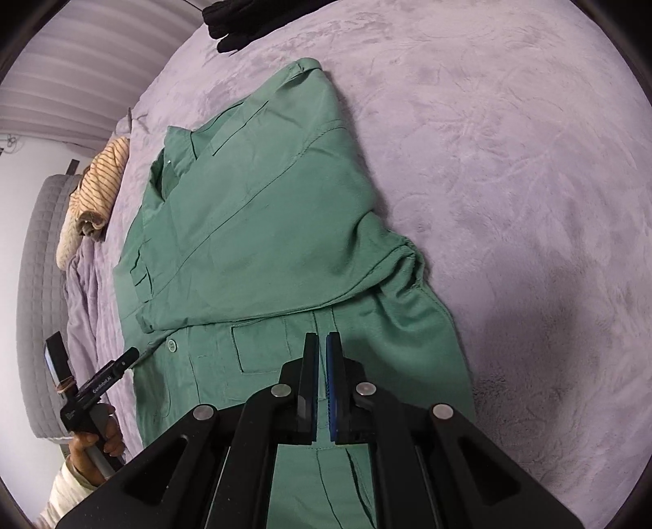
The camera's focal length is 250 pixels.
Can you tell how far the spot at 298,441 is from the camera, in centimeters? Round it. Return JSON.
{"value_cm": 6}
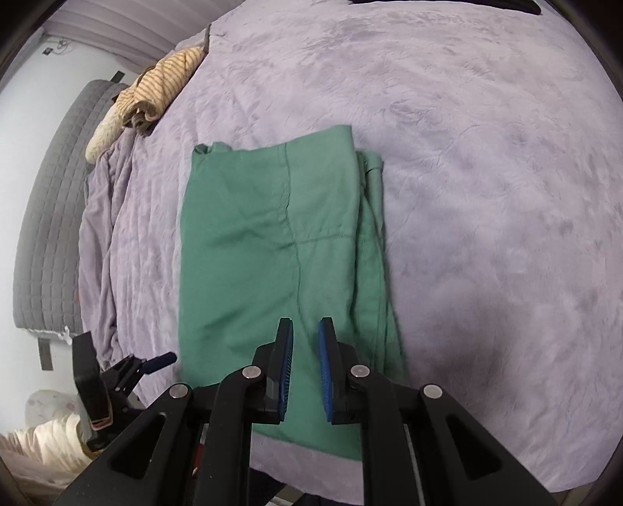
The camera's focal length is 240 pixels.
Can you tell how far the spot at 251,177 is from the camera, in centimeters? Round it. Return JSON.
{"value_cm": 22}
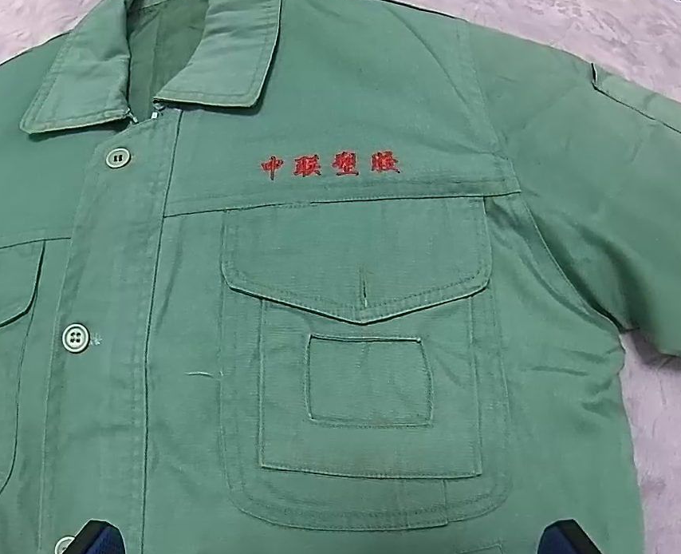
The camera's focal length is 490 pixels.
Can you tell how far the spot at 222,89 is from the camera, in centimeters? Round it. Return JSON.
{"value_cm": 28}
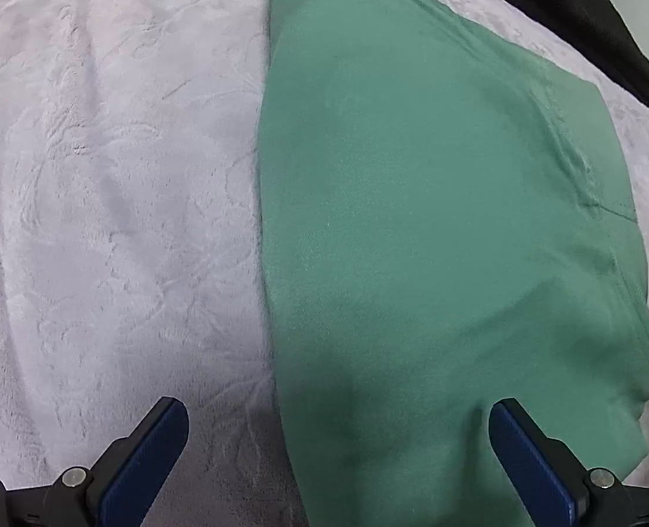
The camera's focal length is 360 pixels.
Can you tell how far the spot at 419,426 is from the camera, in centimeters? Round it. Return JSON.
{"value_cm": 12}
